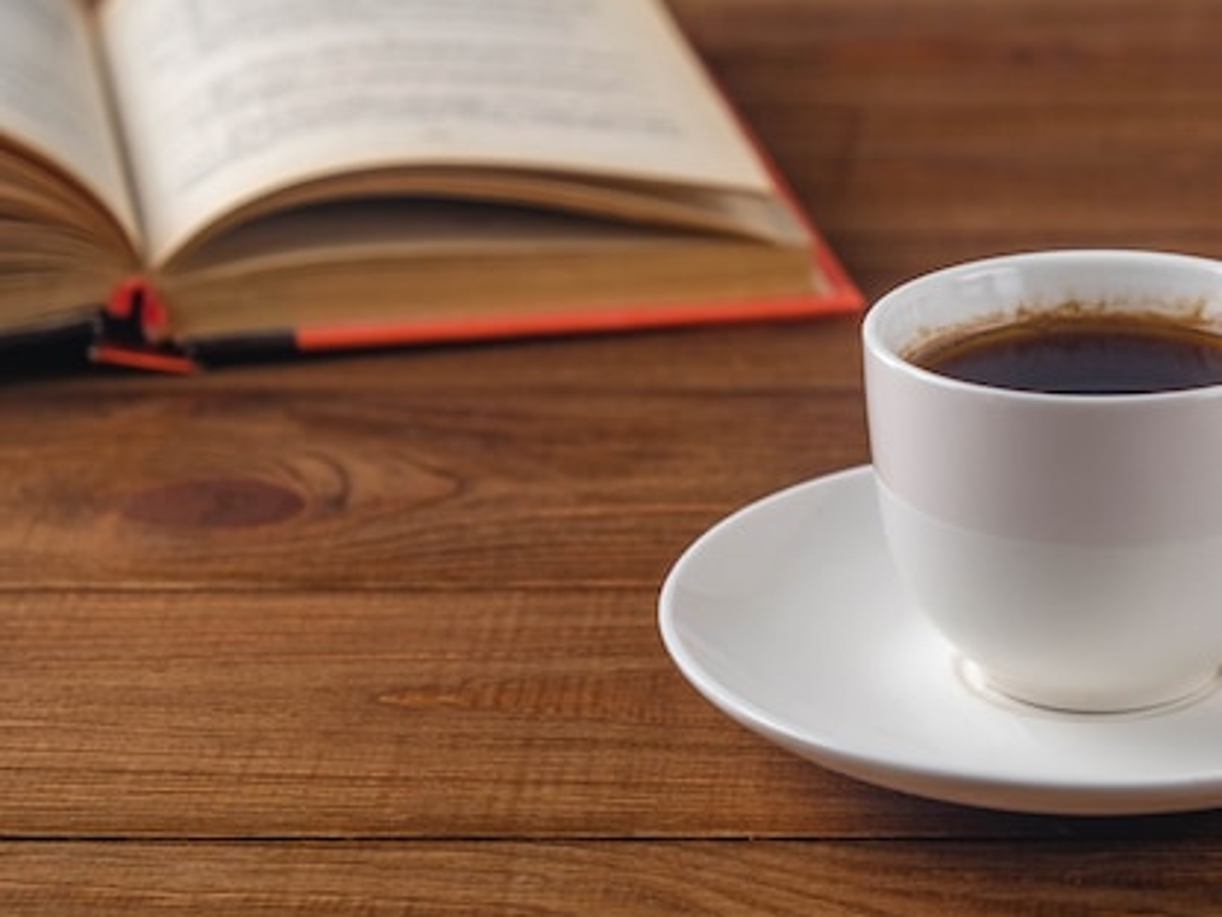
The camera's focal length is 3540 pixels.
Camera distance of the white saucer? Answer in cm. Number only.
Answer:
57.7
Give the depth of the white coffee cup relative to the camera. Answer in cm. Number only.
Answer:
56.3
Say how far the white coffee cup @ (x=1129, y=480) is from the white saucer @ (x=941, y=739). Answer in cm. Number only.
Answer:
5.4
